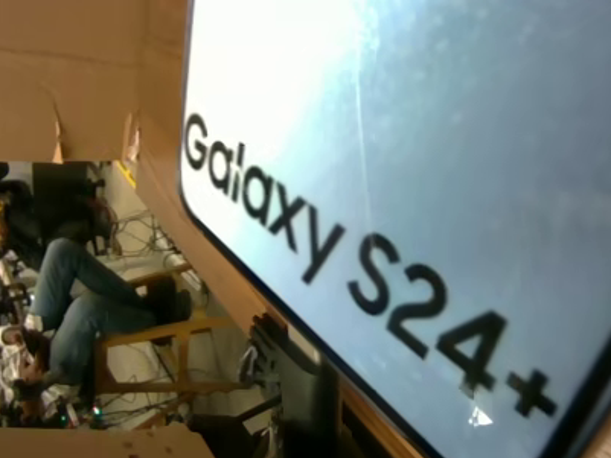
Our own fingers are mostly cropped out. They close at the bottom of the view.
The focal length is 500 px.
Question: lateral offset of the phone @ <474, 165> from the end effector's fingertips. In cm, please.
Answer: For the phone @ <474, 165>: 1.3 cm right.

